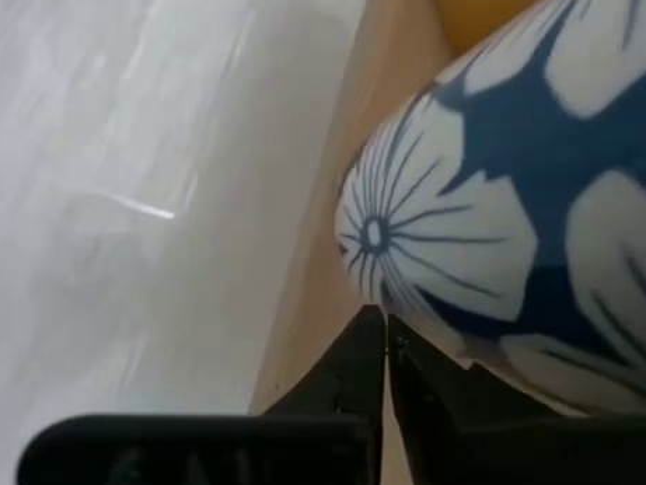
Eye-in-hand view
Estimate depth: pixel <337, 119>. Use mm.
293 mm

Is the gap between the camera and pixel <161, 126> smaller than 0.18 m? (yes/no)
No

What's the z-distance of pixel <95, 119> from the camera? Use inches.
9.2 in

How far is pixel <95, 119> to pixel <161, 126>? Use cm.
3.2 cm

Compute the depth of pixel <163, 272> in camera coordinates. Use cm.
24.6 cm

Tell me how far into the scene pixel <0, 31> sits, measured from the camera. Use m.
0.217 m

